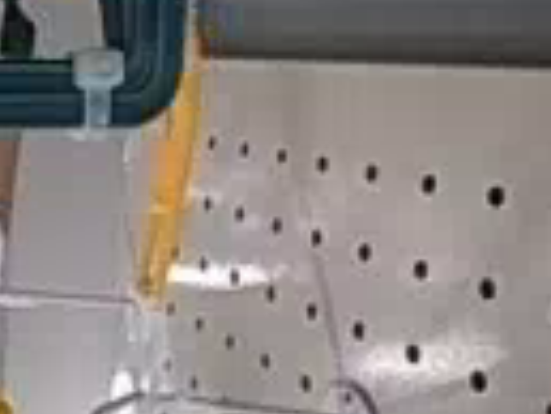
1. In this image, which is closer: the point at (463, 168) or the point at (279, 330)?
the point at (463, 168)
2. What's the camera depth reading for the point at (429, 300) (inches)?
about 12.8 inches
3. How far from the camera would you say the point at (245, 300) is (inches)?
about 16.5 inches
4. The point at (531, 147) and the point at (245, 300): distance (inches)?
about 6.6 inches
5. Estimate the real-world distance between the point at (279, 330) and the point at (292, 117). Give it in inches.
about 3.5 inches
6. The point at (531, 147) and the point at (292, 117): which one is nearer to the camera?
the point at (531, 147)
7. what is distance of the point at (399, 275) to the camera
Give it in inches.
about 13.2 inches
